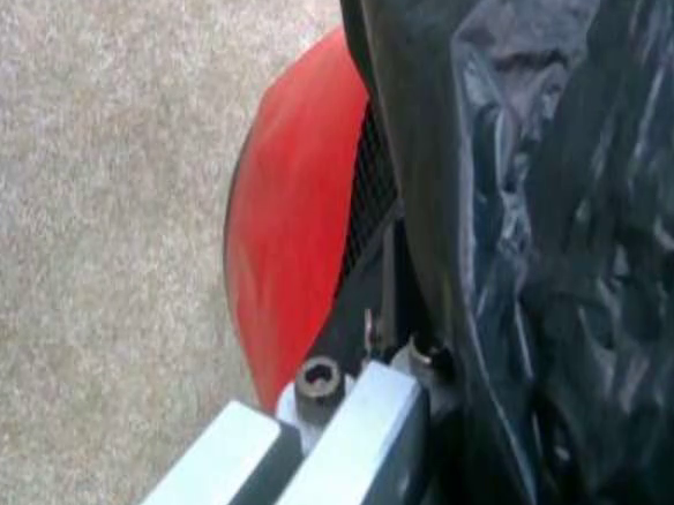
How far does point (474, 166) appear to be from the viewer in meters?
0.076

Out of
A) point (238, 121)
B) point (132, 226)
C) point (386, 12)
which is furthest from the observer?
point (238, 121)

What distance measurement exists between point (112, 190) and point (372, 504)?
41.9 cm

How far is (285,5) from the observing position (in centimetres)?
64.1

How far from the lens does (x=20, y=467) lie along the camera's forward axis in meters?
0.373

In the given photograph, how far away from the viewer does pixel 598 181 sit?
0.226 feet

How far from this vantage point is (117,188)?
1.486 ft

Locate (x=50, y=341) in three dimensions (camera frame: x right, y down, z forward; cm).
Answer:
(-18.6, 4.3, 39.8)

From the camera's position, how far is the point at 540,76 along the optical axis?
0.241 ft

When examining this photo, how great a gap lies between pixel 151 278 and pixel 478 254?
16.31 inches

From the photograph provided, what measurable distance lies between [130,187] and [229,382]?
14.1cm

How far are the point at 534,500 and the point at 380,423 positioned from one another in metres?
0.022

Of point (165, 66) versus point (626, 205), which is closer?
point (626, 205)

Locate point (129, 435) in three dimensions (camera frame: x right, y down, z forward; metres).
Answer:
(-0.143, 0.095, 0.422)

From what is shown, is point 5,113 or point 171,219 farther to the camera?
point 171,219

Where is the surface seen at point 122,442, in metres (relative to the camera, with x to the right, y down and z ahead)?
(-0.146, 0.098, 0.418)

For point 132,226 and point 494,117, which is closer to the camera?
point 494,117

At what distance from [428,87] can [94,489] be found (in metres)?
0.386

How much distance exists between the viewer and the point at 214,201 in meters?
0.513

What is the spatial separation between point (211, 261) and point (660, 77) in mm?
458

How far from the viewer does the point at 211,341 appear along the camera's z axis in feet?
1.593

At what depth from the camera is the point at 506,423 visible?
7.5 cm

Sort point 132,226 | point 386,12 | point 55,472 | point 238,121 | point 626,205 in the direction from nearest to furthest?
1. point 626,205
2. point 386,12
3. point 55,472
4. point 132,226
5. point 238,121
